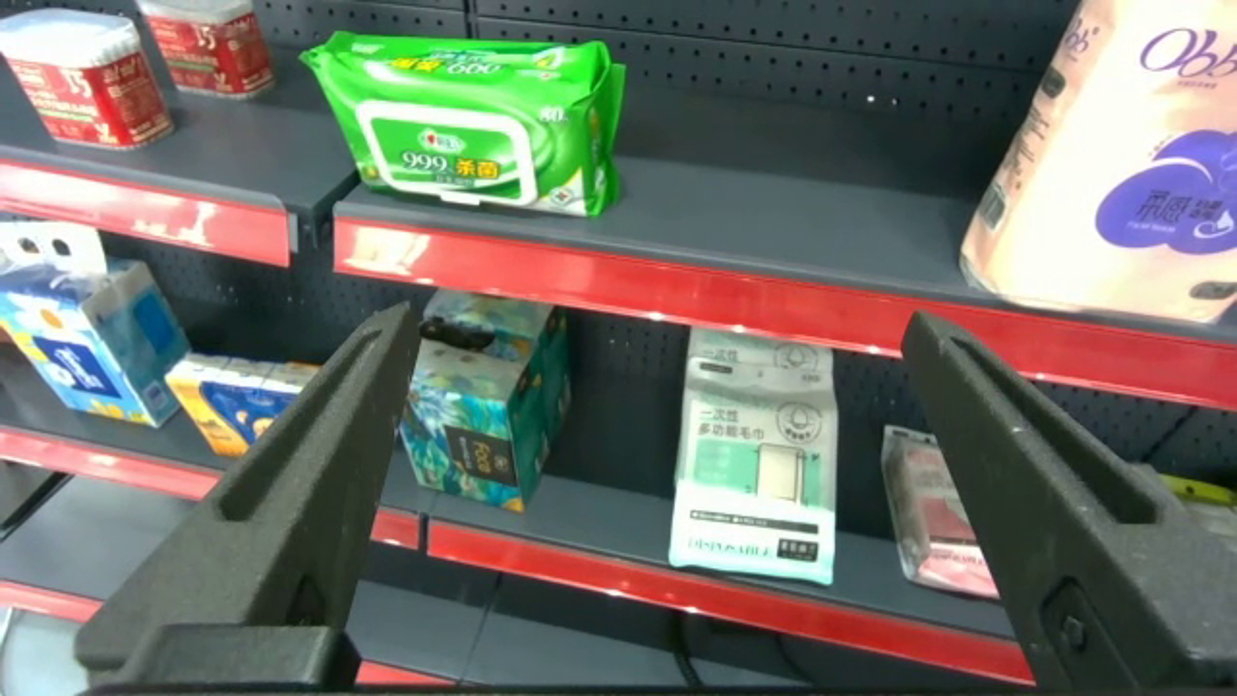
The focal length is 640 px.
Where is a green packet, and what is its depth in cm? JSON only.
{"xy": [478, 118], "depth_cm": 37.8}
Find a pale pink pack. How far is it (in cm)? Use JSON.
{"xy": [1102, 232], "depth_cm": 35.3}
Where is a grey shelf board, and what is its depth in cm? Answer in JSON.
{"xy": [808, 194], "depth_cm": 48.2}
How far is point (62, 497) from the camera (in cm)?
101.4
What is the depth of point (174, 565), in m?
0.074
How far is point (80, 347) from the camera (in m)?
0.660
